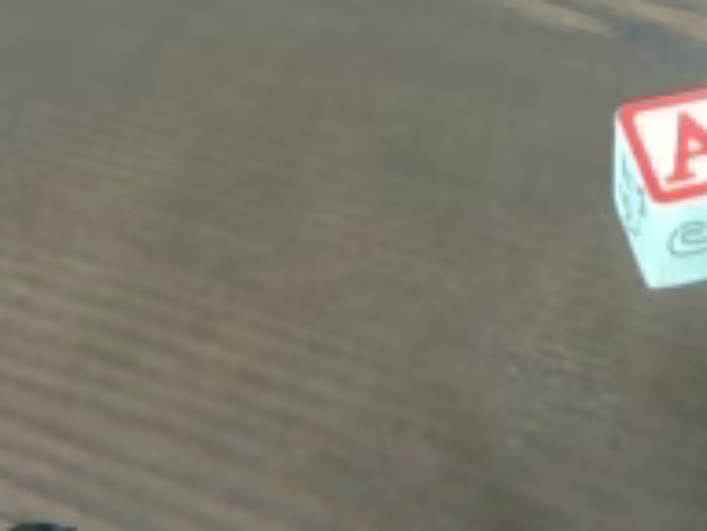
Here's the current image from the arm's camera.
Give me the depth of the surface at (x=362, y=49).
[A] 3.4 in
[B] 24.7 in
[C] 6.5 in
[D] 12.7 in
[D] 12.7 in
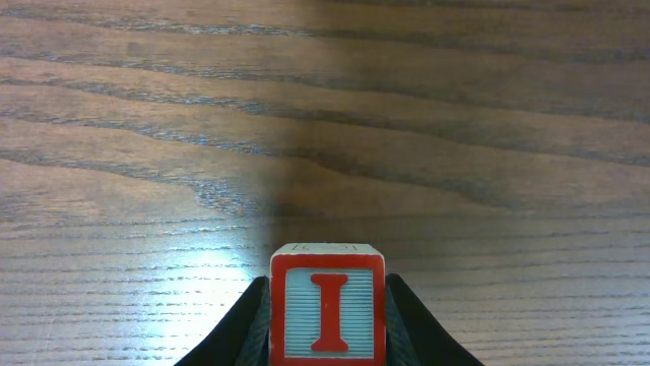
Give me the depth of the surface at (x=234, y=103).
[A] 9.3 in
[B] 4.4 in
[B] 4.4 in
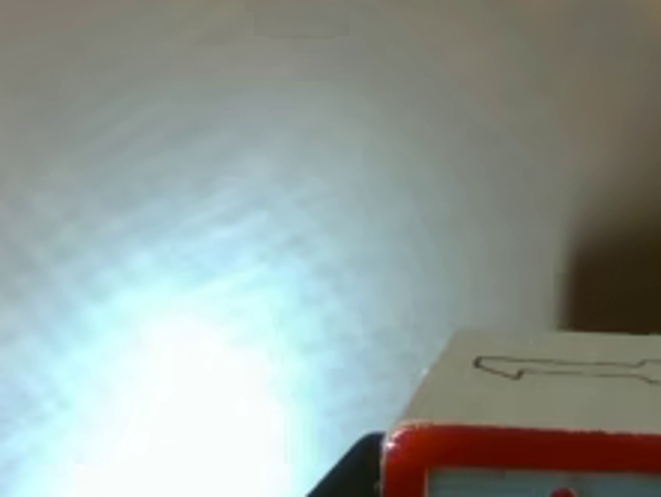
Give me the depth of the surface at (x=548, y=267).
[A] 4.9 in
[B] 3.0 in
[A] 4.9 in
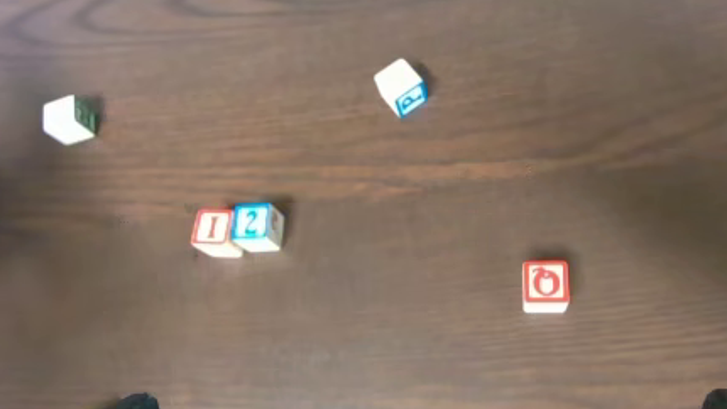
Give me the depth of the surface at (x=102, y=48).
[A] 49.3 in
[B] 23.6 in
[B] 23.6 in
